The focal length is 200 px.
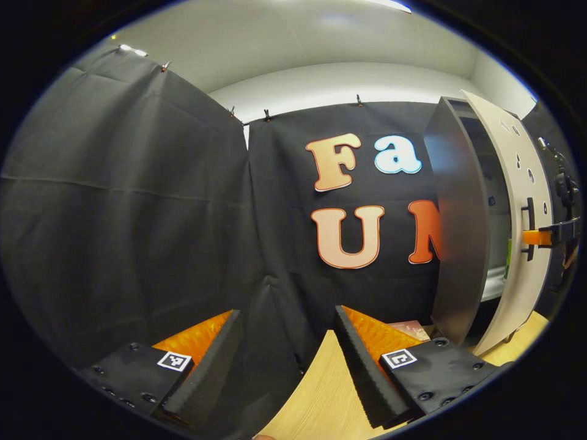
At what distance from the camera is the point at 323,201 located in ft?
3.187

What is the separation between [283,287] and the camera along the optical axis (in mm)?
981

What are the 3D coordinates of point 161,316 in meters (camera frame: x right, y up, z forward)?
(-0.376, -0.316, 0.404)

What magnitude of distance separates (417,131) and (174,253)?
1290 mm

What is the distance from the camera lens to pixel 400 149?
2.772 ft

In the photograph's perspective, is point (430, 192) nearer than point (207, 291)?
No

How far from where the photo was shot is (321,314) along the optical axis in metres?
0.964

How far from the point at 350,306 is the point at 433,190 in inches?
30.76

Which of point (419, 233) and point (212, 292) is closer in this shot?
point (212, 292)

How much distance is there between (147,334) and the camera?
0.334 m

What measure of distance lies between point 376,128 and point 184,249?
111.5 cm

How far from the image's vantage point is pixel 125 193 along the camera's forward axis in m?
0.375

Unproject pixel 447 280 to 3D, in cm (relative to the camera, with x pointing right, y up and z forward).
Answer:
(57.4, -25.1, 52.2)

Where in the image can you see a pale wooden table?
(323, 390)

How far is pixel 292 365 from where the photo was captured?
3.040ft

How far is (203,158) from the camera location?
2.302 feet

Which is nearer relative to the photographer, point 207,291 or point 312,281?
point 207,291

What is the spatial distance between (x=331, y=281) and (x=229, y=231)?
1.912ft
